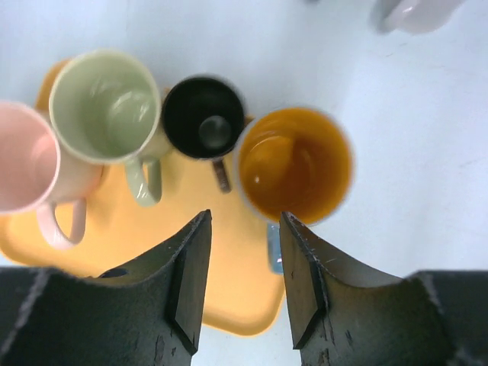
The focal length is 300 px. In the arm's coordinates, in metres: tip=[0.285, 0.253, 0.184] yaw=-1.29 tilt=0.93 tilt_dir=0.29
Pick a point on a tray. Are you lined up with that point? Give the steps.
Tray: at (245, 293)
Where the gripper would land if lowered vertically: (246, 213)
Error right in the picture ≈ -0.005 m
Error up in the picture ≈ -0.091 m
Picture right, in the arm's axes = (cos(yaw), sin(yaw)) = (cos(-1.29), sin(-1.29)) = (0.277, -0.961)
Picture up, in the arm's axes = (-sin(yaw), cos(yaw)) = (0.961, 0.277)
Move = error right × picture right + error up × picture up = -0.005 × (0.277, -0.961) + (-0.091) × (0.961, 0.277) = (-0.089, -0.020) m
Goal = tip + move = (0.285, 0.253) + (-0.089, -0.020) = (0.196, 0.233) m
Length of the move = √((-0.089)² + (-0.020)²) = 0.091 m
Lined up (within 0.02 m)? 0.091 ≥ 0.02, so no
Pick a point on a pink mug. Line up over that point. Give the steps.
Pink mug: at (43, 177)
Where the gripper would land if lowered vertically: (246, 213)
Error right in the picture ≈ -0.211 m
Error up in the picture ≈ 0.033 m
Picture right, in the arm's axes = (cos(yaw), sin(yaw)) = (cos(-1.29), sin(-1.29)) = (0.277, -0.961)
Picture up, in the arm's axes = (-sin(yaw), cos(yaw)) = (0.961, 0.277)
Move = error right × picture right + error up × picture up = -0.211 × (0.277, -0.961) + 0.033 × (0.961, 0.277) = (-0.027, 0.212) m
Goal = tip + move = (0.285, 0.253) + (-0.027, 0.212) = (0.258, 0.465) m
Length of the move = √((-0.027)² + 0.212²) = 0.214 m
Lined up before moving (within 0.02 m)? 0.214 ≥ 0.02, so no
